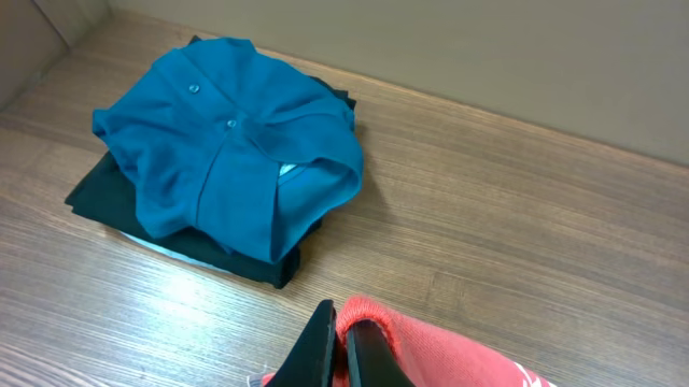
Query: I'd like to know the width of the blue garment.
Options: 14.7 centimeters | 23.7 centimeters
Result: 23.7 centimeters
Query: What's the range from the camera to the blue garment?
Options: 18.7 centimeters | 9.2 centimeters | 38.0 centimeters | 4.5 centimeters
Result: 38.0 centimeters
